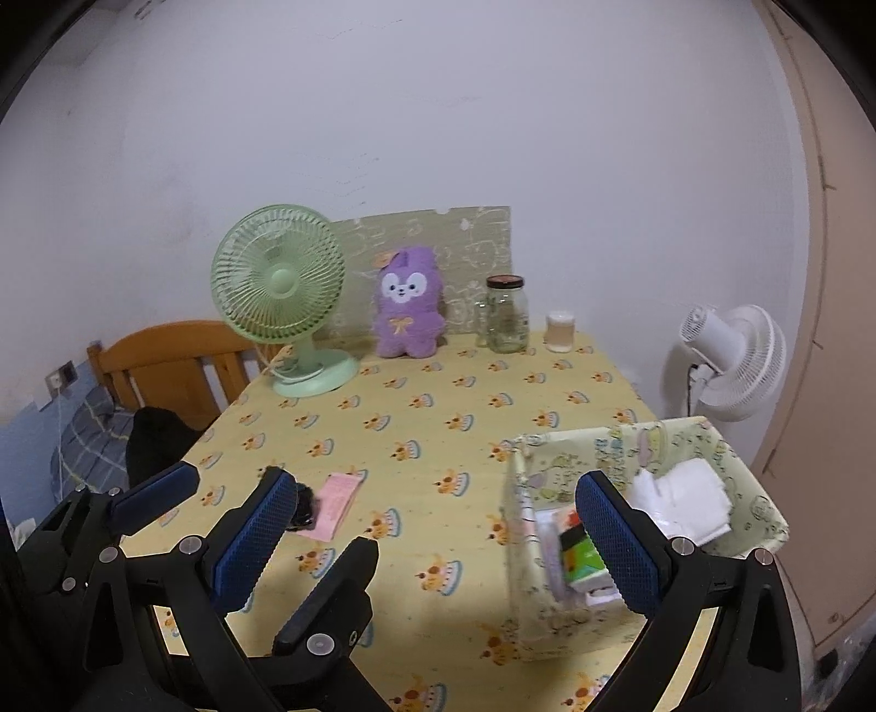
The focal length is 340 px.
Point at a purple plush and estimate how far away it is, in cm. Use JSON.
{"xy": [408, 307], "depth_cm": 62.6}
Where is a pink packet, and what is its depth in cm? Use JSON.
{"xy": [337, 504], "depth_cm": 32.7}
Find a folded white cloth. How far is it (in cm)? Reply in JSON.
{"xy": [690, 501], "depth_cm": 18.1}
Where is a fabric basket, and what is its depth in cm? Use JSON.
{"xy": [526, 548], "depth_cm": 17.1}
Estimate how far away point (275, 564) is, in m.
0.264
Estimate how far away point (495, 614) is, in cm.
21.4
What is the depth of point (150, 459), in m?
0.621
